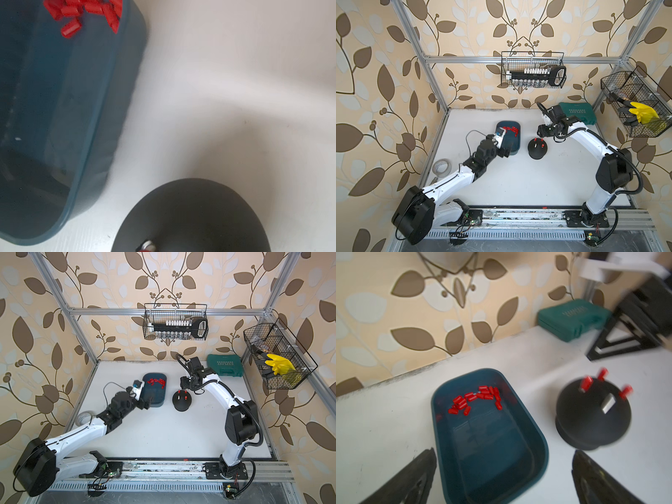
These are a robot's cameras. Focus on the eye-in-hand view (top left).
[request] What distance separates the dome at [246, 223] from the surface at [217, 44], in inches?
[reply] Estimated: 6.6 inches.
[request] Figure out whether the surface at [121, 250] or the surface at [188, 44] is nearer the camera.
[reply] The surface at [121, 250] is closer.
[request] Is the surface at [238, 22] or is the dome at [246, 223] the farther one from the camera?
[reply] The farther one is the surface at [238, 22].
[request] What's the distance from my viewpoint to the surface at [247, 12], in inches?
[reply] I'd say 9.7 inches.
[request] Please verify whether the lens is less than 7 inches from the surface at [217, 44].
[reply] no
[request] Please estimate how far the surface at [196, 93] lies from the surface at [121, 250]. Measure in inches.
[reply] The distance is about 6.0 inches.
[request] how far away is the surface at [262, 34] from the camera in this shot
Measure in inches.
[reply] Looks like 9.4 inches.
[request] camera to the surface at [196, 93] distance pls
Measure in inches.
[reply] It's about 10.1 inches away.
